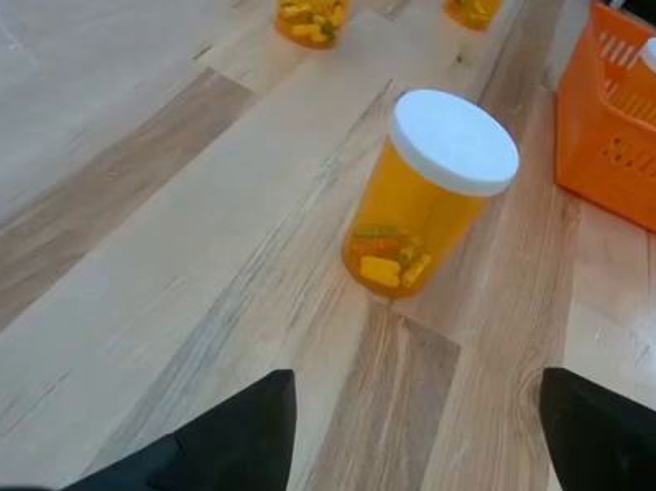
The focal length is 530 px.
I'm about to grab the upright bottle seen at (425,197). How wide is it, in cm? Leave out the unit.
3.9
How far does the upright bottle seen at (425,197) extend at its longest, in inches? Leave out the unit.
3.0
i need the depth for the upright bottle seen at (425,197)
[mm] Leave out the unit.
171
